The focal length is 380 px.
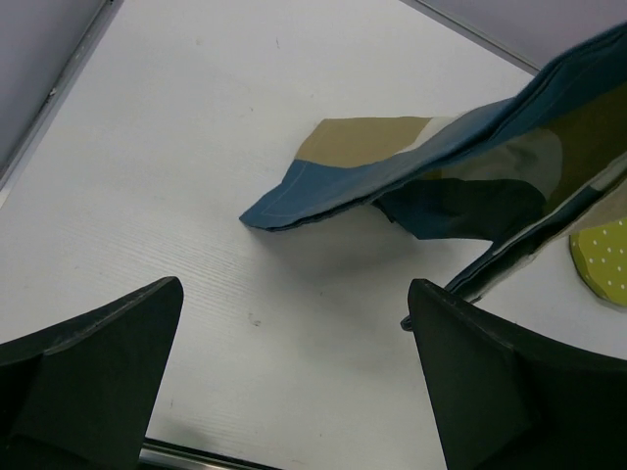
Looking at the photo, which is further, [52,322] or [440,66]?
[440,66]

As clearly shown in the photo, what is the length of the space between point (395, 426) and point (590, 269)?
0.405 metres

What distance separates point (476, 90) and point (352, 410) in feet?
1.708

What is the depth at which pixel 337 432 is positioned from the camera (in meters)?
0.428

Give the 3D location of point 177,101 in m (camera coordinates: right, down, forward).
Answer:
(-0.159, -0.170, 0.460)

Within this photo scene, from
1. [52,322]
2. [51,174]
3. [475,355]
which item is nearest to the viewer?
[475,355]

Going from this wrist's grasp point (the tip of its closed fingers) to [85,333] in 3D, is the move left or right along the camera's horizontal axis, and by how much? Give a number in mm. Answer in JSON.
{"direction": "left", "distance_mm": 47}

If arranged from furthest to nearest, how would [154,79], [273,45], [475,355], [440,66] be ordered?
[440,66] → [273,45] → [154,79] → [475,355]

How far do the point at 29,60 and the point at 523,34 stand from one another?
0.729 metres

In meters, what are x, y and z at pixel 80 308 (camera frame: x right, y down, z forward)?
(-0.230, 0.068, 0.382)

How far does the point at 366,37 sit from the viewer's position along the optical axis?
56.9 centimetres

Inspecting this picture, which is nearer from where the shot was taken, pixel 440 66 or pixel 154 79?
pixel 154 79

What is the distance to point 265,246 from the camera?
17.75 inches

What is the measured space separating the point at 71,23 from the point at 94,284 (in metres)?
0.318

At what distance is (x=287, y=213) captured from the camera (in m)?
0.449

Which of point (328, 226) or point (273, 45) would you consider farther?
point (273, 45)

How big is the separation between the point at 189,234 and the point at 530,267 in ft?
1.584

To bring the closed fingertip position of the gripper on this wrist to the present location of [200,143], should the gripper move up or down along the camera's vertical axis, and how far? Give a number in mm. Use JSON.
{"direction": "up", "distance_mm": 134}

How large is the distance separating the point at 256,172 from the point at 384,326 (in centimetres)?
24.6

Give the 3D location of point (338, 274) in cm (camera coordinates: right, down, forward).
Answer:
(3.6, 4.1, 47.0)

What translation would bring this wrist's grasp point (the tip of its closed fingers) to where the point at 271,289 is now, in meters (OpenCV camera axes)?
(-0.037, 0.038, 0.293)

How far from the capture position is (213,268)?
0.429 m

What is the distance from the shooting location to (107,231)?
405mm

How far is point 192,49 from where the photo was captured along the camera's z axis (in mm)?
482

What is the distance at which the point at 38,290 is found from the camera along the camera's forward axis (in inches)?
14.79

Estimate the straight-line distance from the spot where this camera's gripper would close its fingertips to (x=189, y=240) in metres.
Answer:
0.307

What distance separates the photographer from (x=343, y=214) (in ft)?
1.607
